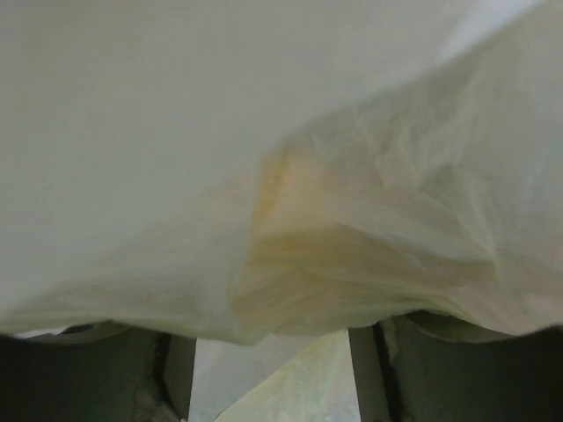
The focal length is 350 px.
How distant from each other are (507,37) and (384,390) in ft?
0.452

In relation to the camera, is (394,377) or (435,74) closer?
(394,377)

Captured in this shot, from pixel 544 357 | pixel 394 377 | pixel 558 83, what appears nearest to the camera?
pixel 544 357

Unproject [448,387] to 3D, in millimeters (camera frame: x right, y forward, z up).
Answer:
(24, 49, -26)

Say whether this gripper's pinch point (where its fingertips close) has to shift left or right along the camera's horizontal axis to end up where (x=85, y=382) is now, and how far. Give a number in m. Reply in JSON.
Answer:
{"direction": "left", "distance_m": 0.025}

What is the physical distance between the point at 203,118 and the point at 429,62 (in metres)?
0.090

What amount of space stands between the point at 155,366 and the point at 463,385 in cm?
5.1

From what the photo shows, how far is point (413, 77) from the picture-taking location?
132 millimetres

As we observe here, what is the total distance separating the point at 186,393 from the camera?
0.086 m

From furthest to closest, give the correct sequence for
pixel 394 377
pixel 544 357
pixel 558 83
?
pixel 558 83
pixel 394 377
pixel 544 357

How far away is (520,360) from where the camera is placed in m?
0.035

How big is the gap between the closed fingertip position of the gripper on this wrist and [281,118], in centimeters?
5.9

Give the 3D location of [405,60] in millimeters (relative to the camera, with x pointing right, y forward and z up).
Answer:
(50, 134, 60)

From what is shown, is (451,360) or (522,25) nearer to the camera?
(451,360)

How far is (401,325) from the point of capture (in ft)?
0.239

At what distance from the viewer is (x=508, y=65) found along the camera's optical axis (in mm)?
130

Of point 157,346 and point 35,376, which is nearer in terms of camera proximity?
point 35,376

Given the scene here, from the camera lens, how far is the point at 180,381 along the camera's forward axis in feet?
0.264

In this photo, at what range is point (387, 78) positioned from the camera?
13.3 cm

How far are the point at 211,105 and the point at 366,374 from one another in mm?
104

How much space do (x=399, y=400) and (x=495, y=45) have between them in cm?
13.5

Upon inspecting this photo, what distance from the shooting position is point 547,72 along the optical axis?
12.7 centimetres

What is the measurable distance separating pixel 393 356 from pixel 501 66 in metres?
0.125

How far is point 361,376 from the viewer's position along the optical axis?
86mm

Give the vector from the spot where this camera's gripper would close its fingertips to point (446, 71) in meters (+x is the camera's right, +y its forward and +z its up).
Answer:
(0.066, -0.017, 0.075)

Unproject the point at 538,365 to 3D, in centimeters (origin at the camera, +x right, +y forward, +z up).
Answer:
(2.5, 3.3, -1.5)
